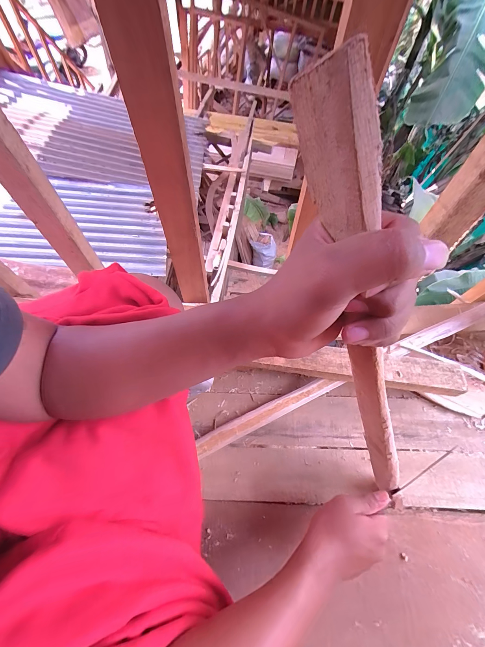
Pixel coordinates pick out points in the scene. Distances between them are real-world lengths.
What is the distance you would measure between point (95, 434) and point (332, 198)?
12.59 inches

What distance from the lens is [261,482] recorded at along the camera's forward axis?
1.508 ft

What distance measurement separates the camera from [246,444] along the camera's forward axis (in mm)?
489

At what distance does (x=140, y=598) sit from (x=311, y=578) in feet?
0.586

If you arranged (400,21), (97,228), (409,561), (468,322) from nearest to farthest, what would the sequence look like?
1. (400,21)
2. (409,561)
3. (468,322)
4. (97,228)

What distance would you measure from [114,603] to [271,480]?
0.269m

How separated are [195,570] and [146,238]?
1750 millimetres

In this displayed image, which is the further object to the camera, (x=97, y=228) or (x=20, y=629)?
(x=97, y=228)

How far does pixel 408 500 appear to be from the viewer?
442mm

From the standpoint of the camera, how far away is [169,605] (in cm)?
27.8

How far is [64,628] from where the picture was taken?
0.231m

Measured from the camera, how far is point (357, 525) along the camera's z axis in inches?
13.25

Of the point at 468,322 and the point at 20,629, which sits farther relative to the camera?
the point at 468,322

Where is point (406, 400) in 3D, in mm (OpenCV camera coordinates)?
(316, 149, 521)

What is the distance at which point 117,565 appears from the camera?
27.2 cm

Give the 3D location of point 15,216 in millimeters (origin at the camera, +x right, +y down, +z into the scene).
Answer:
(-1389, -655, 1652)

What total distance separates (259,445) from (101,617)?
0.294 meters

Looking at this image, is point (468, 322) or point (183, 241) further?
point (468, 322)

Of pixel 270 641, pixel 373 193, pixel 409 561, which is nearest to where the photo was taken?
pixel 373 193

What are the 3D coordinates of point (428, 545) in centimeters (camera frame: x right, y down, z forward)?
(29.2, 34.8, 42.3)

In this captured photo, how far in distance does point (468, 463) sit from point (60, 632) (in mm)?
602

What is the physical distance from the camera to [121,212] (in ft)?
6.110

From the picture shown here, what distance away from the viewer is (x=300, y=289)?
0.141 metres
